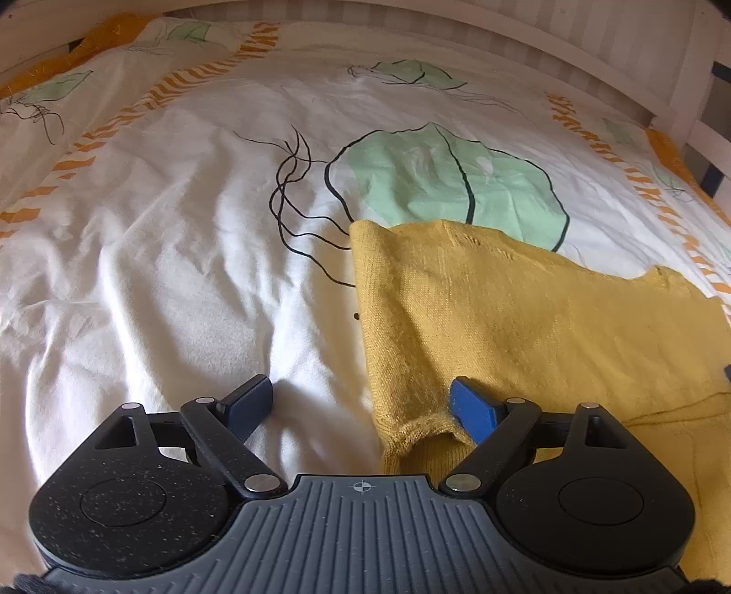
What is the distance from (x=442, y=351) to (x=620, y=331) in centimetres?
13.2

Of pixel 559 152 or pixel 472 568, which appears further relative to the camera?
pixel 559 152

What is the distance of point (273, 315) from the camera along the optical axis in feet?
0.540

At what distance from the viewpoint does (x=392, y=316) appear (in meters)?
0.162

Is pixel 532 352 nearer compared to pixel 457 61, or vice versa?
pixel 532 352

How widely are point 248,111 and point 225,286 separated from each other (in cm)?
29.8

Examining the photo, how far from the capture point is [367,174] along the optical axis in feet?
0.922

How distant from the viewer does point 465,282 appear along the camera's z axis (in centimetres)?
18.6

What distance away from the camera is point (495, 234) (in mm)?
239

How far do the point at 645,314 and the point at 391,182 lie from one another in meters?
0.233

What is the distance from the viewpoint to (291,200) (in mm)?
238

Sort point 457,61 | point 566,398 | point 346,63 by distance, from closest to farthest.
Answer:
point 566,398 → point 346,63 → point 457,61

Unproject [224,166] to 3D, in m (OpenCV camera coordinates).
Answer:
(-0.115, -0.117, 0.252)

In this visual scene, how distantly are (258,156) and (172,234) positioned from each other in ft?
0.416

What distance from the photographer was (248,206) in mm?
222

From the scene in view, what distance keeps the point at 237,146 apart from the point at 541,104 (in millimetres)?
821

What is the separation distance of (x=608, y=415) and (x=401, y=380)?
8.3 centimetres

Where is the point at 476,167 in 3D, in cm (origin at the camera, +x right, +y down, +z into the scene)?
(12.3, -14.8, 33.0)

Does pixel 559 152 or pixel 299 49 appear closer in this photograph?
pixel 559 152

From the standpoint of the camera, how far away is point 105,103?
336mm

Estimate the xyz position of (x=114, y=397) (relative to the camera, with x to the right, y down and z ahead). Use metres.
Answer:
(-0.107, 0.040, 0.116)

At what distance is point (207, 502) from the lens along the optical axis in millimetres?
52

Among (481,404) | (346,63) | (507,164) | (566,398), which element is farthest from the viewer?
(346,63)
